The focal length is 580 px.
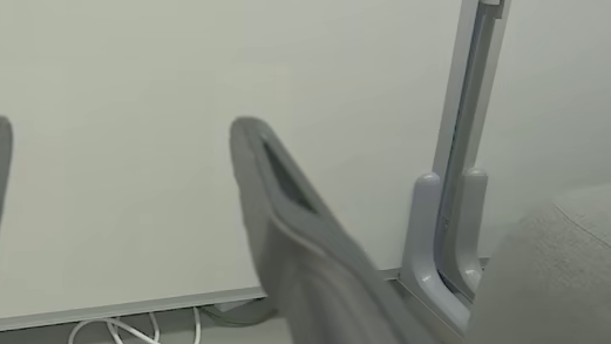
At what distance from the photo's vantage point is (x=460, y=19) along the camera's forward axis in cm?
85.7

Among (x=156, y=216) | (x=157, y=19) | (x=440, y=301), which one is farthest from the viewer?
(x=440, y=301)

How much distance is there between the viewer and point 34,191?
27.31 inches

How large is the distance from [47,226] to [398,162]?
514mm

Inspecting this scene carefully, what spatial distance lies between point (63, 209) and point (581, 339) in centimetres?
56.6

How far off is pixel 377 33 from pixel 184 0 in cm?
27.2

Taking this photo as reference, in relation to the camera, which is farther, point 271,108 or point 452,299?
point 452,299

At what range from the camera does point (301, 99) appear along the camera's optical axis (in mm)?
804

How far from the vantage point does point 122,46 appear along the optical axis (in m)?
0.664

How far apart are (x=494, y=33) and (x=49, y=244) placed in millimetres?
686

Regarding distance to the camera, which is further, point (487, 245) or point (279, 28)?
point (487, 245)

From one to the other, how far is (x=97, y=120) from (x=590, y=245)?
1.736 feet

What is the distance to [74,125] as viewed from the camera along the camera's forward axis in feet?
2.228

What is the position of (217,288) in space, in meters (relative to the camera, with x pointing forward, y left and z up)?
(0.881, 0.128, -0.171)

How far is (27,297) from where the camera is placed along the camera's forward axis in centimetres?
75.5

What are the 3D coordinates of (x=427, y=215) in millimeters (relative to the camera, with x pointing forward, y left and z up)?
(985, -181, -62)

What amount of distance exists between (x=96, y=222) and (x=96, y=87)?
19.2 cm

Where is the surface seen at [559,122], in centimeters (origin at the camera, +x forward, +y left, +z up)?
(101.9, -38.4, 8.3)

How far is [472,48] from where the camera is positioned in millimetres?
902

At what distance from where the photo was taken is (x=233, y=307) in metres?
0.938

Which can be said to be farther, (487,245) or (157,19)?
(487,245)

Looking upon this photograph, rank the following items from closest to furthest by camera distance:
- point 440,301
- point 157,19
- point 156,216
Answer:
point 157,19 → point 156,216 → point 440,301

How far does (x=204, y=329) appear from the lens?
93.1 centimetres
